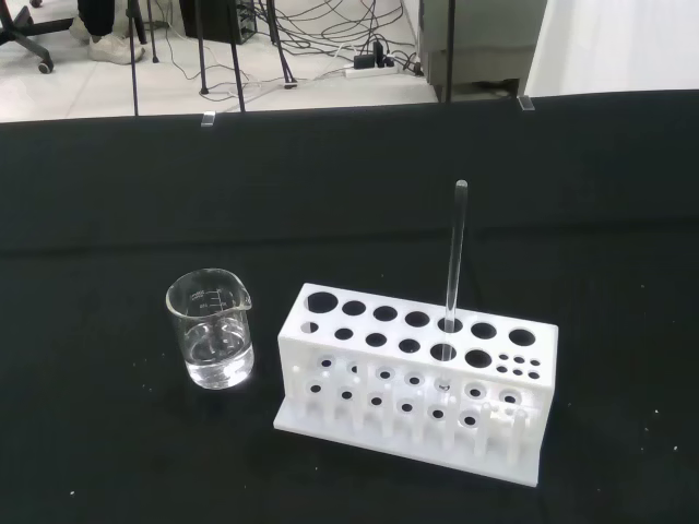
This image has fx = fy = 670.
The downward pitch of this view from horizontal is 40°.
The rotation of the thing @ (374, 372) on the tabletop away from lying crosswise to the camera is 17°.
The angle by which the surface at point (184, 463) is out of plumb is 90°.
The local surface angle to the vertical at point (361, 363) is 2°.
